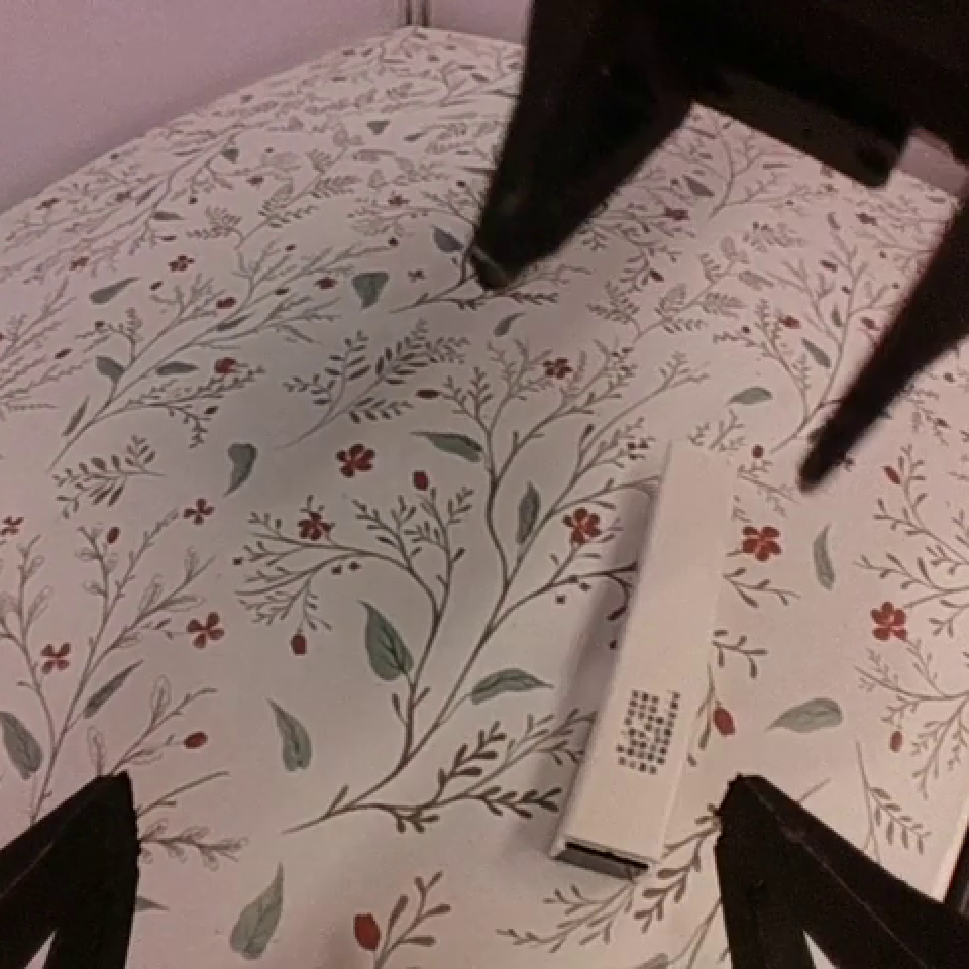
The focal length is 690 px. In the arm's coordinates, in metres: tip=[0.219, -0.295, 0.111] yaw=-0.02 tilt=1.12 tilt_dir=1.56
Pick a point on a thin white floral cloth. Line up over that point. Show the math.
Thin white floral cloth: pixel (192, 489)
Going straight down, the gripper lands at: (439, 882)
Offset right in the picture ≈ -0.102 m
Offset up in the picture ≈ 0.150 m
Picture right, in the arm's axes = (cos(yaw), sin(yaw)) = (cos(-0.02), sin(-0.02)) = (1.000, -0.020)
Picture up, in the arm's axes = (-sin(yaw), cos(yaw)) = (0.020, 1.000)
Move = offset right * picture right + offset up * picture up = -0.102 * (1.000, -0.020) + 0.150 * (0.020, 1.000) = (-0.099, 0.152) m
New position = tip + move = (0.219, -0.295) + (-0.099, 0.152) = (0.120, -0.143) m
Distance to move = sqrt((-0.099)^2 + 0.152^2) = 0.181 m
Lined up already (within 0.02 m)? 0.181 >= 0.02, so no
